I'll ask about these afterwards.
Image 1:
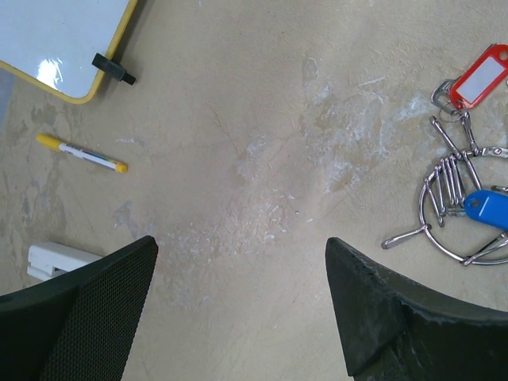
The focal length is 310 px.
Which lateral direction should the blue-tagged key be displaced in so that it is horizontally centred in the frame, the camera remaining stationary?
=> left
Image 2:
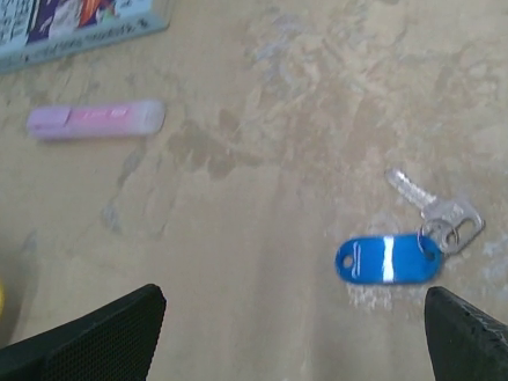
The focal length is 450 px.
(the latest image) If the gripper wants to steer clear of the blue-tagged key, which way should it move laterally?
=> left
